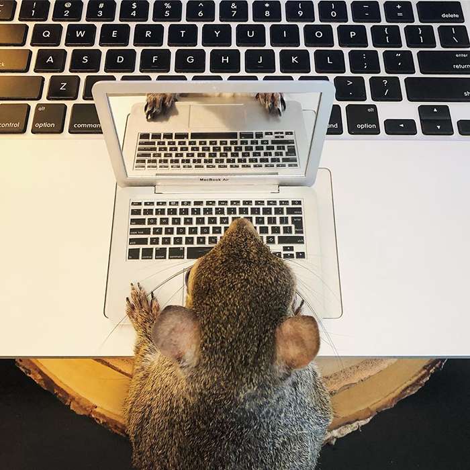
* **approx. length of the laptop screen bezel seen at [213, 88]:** 105 mm.
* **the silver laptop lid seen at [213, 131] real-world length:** 117 mm.
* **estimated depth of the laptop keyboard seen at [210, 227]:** 404 mm.
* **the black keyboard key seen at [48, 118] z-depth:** 412 mm.
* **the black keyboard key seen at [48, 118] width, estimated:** 19 mm.
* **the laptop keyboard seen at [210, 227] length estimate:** 91 mm.
